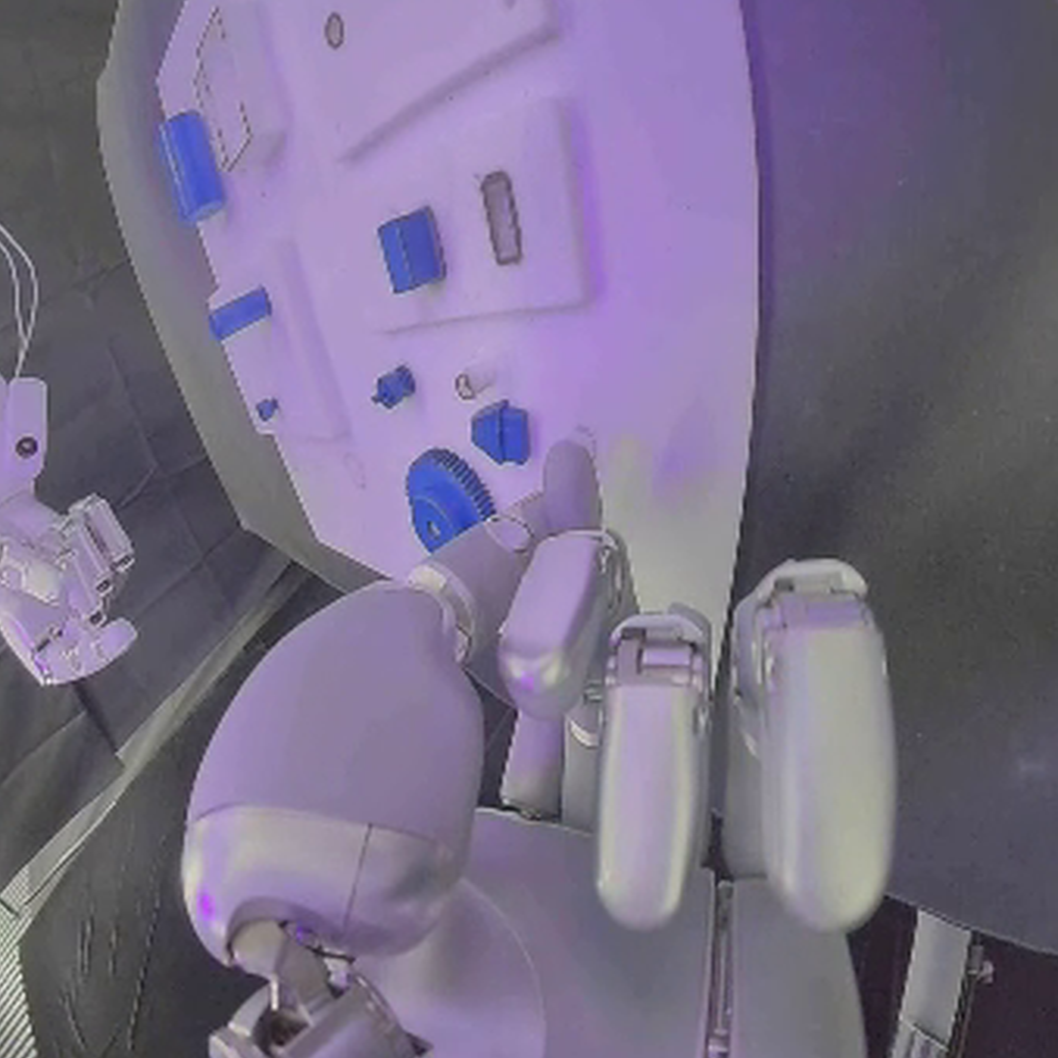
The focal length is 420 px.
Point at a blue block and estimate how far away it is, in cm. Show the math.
Pixel: (413, 251)
Edges: (402, 215), (420, 281)
Size in pixels = sqrt((420 - 402)**2 + (281 - 215)**2) = 68 px
Physical size ~ 2.1 cm
Distance = focal length * physical size / size in pixels = 420 * 2.1 / 68 = 13.0 cm
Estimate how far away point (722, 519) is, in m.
0.135
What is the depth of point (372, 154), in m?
0.142
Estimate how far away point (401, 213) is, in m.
0.144
